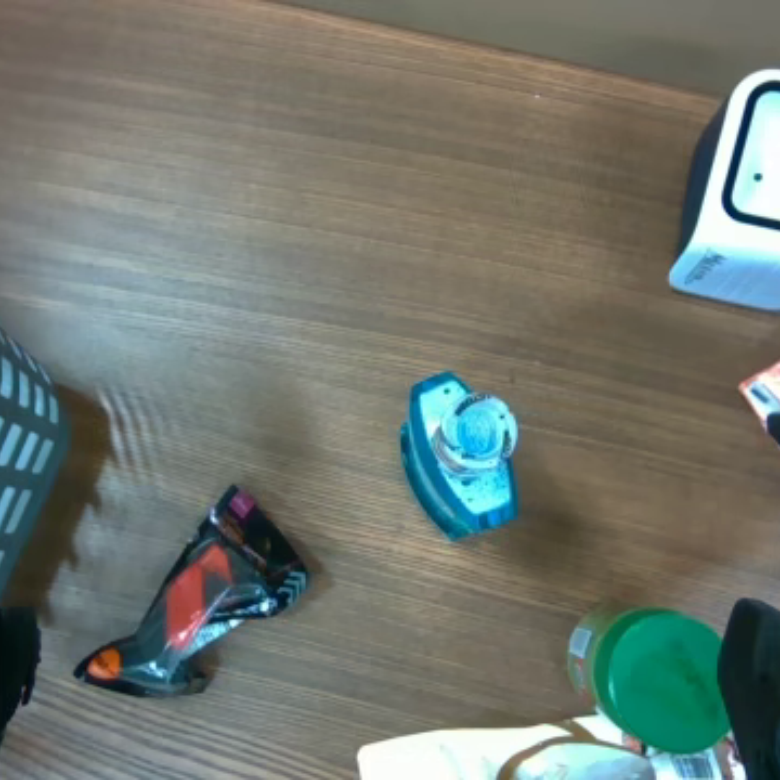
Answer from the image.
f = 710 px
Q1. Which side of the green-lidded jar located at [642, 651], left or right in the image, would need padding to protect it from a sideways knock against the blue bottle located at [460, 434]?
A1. left

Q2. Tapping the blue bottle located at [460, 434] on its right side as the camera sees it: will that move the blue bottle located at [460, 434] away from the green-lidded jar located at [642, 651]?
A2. yes

